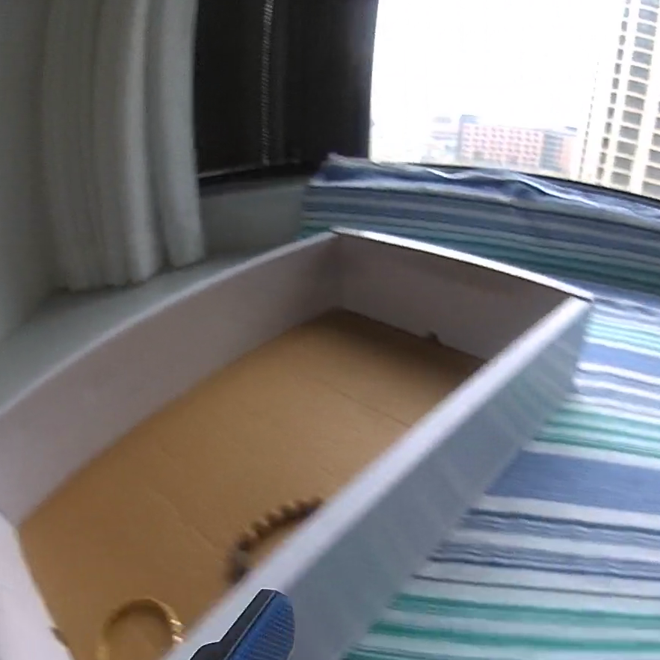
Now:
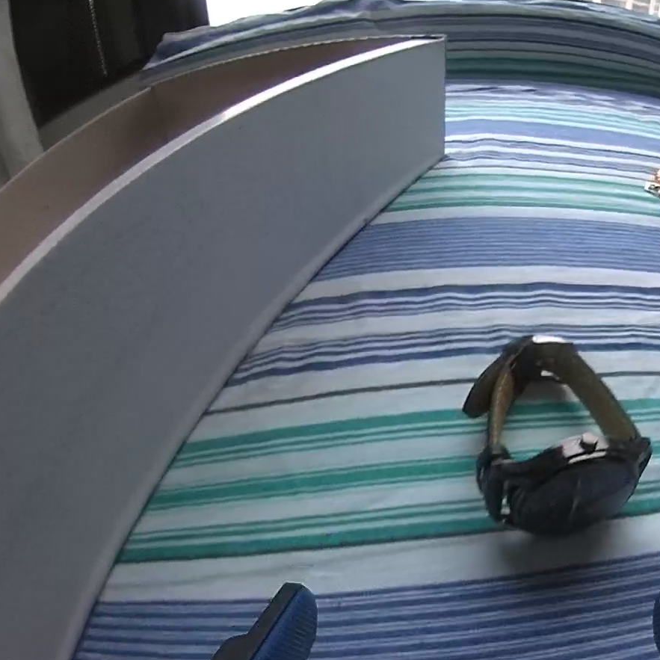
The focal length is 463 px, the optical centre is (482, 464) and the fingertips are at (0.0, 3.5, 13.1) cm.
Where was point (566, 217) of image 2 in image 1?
[658, 467]
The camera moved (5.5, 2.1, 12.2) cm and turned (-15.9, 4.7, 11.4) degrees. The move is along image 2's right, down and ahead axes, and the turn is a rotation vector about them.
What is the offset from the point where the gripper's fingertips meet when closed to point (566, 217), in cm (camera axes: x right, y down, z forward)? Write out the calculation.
Match in image 1: (658, 467)
Lens distortion: too large to triangulate
Estimated depth: about 24.4 cm
Right of the camera: about 5.0 cm
Down from the camera: about -14.7 cm
From the fingertips = (right, down, depth) - fingertips = (5.0, -14.7, 24.4) - (0.0, 3.5, 13.1) = (5.0, -18.2, 11.3) cm
Between the fingers? no
